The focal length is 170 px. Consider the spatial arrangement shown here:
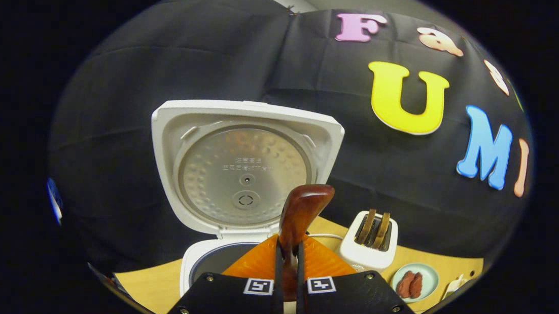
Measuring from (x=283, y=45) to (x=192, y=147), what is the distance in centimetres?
92.8

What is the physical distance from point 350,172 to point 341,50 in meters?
0.65

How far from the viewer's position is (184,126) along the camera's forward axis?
0.470 feet

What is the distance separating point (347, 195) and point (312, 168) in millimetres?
501

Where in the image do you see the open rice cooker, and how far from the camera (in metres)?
[245, 167], 0.189 metres

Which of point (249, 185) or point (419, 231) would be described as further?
point (419, 231)

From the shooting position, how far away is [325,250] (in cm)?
9.7

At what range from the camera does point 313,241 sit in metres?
0.11

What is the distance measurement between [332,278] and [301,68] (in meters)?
0.90

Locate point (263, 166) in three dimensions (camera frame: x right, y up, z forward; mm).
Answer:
(-19, -13, 196)

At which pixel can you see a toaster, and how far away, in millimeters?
(370,243), 244 millimeters

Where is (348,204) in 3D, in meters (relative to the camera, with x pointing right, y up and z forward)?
(0.287, -0.226, 0.617)

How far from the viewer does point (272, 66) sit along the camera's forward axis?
77.6cm

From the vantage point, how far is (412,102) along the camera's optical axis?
16.72 inches

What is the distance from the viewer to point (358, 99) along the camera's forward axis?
56.4 centimetres

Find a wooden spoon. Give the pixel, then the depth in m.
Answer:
(299, 214), 0.093 m

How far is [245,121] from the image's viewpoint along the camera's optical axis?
160 millimetres

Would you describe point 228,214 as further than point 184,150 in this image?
Yes

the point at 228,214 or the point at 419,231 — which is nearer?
the point at 228,214

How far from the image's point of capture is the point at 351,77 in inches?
22.39
